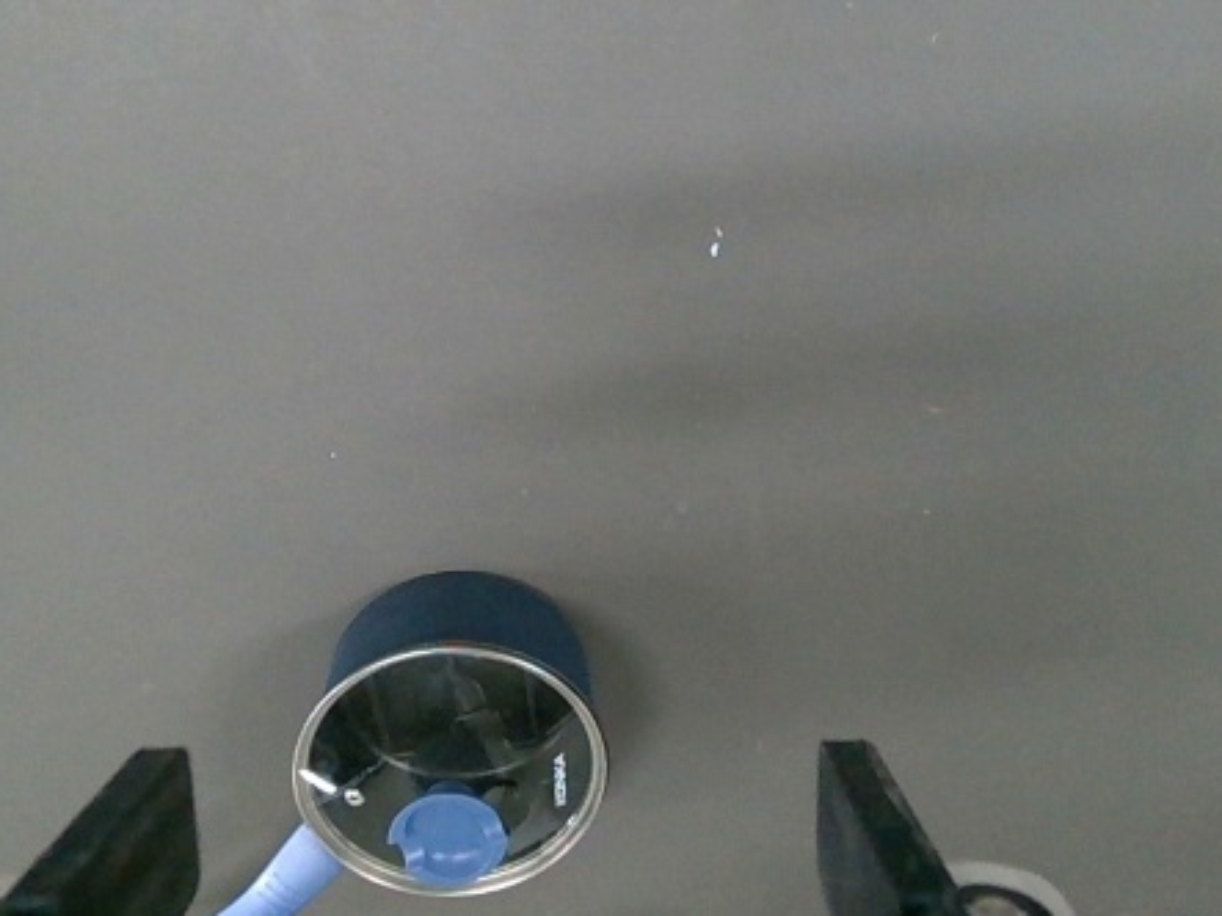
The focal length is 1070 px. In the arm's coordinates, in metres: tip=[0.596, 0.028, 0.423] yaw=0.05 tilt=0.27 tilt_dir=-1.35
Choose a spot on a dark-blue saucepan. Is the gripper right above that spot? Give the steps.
Dark-blue saucepan: at (453, 732)
Where the gripper would land: (518, 251)
Error right in the picture ≈ -0.045 m
Error up in the picture ≈ -0.257 m
Picture right, in the arm's axes = (cos(yaw), sin(yaw)) = (cos(0.05), sin(0.05)) = (0.999, 0.050)
Picture up, in the arm's axes = (-sin(yaw), cos(yaw)) = (-0.050, 0.999)
Move = error right × picture right + error up × picture up = -0.045 × (0.999, 0.050) + (-0.257) × (-0.050, 0.999) = (-0.032, -0.259) m
New position = tip + move = (0.596, 0.028) + (-0.032, -0.259) = (0.564, -0.231) m
Length of the move = √((-0.032)² + (-0.259)²) = 0.261 m
Lined up (within 0.02 m)? 0.261 ≥ 0.02, so no
